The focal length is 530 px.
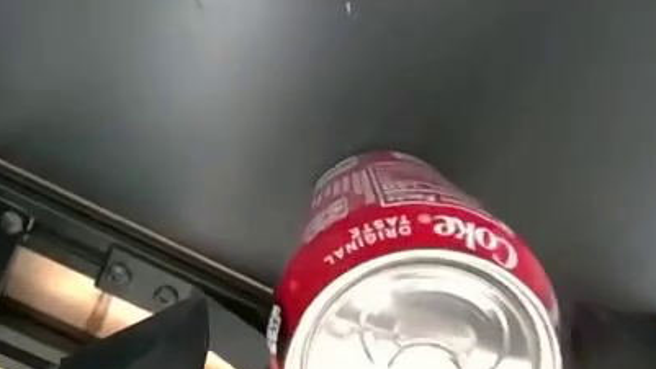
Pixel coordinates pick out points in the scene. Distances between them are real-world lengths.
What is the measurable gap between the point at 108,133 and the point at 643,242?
0.234 metres

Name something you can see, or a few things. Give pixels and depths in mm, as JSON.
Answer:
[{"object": "wooden rail", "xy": [58, 286], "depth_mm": 225}, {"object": "red soda can", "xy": [416, 340], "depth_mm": 98}]

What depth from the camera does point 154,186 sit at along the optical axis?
0.729ft

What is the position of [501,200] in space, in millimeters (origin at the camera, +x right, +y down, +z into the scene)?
(74, 7, 225)

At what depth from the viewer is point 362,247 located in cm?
10.3

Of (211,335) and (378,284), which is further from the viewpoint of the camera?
(211,335)

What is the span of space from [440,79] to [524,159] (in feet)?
0.161

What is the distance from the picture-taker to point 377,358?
101 millimetres

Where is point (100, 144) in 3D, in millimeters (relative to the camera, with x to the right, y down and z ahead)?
(-92, -16, 219)

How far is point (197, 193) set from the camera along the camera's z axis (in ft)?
0.732

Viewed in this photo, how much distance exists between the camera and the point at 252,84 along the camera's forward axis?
21.6 centimetres

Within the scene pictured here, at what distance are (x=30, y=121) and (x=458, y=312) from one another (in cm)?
19.4

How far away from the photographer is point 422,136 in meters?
0.220

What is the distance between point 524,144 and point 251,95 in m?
0.114

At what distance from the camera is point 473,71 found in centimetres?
21.6

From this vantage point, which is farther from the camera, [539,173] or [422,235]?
[539,173]

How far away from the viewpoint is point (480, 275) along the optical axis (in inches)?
3.83
